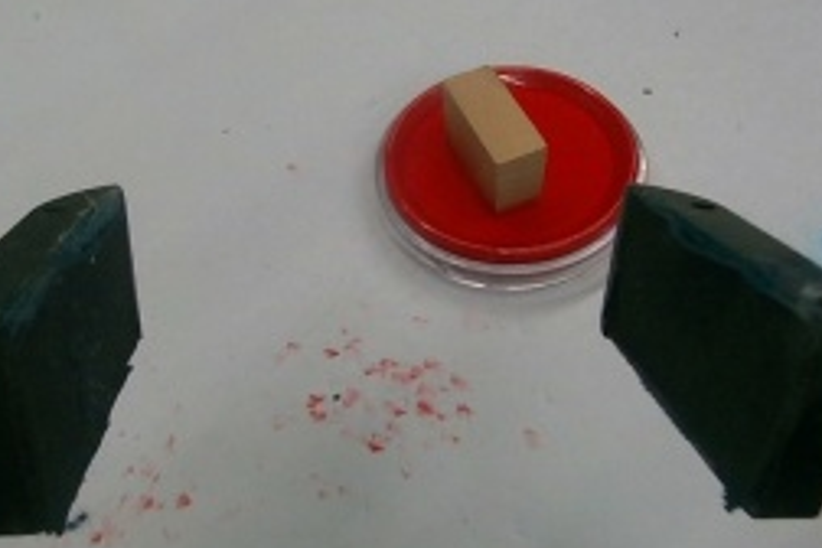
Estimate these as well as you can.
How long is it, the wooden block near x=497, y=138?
41 millimetres.

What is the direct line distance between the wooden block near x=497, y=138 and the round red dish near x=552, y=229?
31 millimetres.

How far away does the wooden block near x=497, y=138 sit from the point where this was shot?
189 millimetres.

